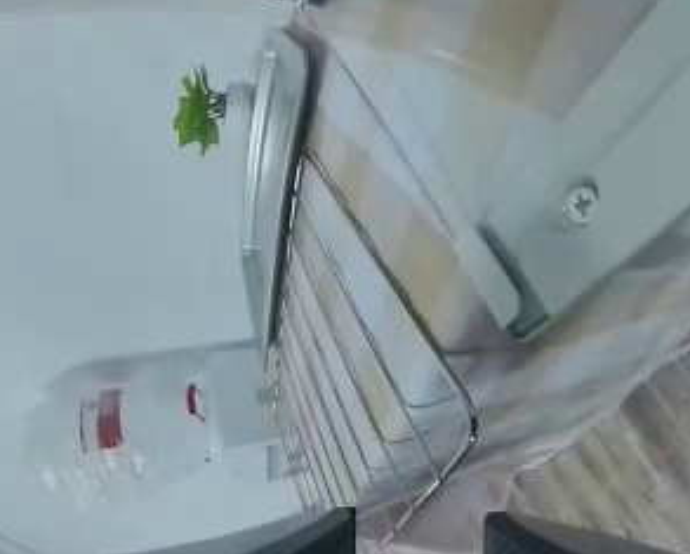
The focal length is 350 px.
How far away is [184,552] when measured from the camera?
0.221ft

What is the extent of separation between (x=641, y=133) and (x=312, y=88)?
0.21 meters

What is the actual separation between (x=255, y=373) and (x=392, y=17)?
86.1cm

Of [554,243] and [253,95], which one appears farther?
[253,95]

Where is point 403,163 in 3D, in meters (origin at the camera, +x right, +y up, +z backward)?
(0.019, 0.039, -0.120)

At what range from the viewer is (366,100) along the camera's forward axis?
0.488 ft

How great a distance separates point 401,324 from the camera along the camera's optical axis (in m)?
0.13

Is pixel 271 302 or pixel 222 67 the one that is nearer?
pixel 271 302

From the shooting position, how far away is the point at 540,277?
0.06 m

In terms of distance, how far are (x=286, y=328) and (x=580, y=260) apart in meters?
0.28

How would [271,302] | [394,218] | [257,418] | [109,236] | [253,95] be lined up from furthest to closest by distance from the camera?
1. [257,418]
2. [109,236]
3. [253,95]
4. [271,302]
5. [394,218]

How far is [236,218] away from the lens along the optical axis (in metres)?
0.72

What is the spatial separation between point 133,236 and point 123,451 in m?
0.46

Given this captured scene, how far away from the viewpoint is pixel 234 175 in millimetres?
658

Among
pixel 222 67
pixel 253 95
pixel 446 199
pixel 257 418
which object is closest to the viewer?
pixel 446 199

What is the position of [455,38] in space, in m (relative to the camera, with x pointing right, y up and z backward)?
(0.028, 0.069, -0.092)

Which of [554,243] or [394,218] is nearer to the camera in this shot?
[554,243]

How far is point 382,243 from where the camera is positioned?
0.14 m

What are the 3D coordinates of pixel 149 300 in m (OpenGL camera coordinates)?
(-0.432, -0.040, -0.771)

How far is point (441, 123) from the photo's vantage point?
0.327 feet

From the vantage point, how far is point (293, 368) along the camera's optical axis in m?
0.30

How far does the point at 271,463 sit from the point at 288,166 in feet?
2.64

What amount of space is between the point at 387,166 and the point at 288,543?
124 millimetres
